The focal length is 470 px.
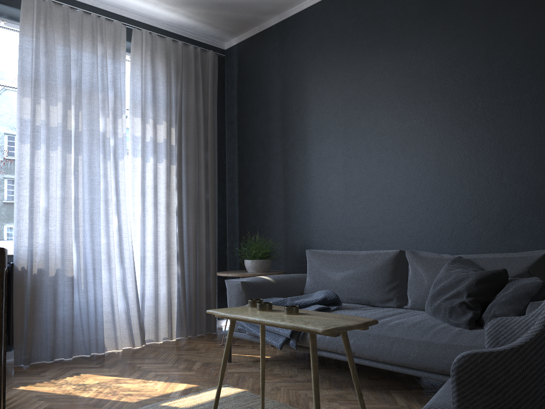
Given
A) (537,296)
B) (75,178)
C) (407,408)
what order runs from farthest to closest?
(75,178) > (407,408) > (537,296)

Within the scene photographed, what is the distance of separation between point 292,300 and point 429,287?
2.84 feet

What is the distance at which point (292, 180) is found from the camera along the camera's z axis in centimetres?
428

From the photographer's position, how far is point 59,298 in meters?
3.62

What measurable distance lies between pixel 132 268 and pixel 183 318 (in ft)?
2.28

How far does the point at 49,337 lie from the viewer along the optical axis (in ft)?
11.5

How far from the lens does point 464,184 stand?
3.11 meters

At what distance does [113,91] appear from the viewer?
4.01 m

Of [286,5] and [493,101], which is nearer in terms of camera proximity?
[493,101]

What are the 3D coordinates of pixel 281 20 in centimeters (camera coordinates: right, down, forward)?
(8, -181, 446)

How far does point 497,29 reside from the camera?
2.98m

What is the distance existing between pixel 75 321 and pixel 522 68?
3.60 meters

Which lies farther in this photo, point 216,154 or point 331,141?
point 216,154

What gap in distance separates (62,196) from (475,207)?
3012mm

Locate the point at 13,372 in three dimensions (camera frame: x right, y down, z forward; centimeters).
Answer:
(-177, 110, 323)

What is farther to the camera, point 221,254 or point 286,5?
point 221,254

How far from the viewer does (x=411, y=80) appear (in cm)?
342

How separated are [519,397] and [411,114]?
8.50 feet

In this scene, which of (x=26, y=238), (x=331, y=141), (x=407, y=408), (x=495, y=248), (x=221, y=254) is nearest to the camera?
(x=407, y=408)

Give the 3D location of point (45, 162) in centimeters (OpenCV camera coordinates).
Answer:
(-173, -38, 361)

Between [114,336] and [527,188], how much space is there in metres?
3.20

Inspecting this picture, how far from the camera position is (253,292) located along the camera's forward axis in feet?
11.1

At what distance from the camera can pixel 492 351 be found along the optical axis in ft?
3.78
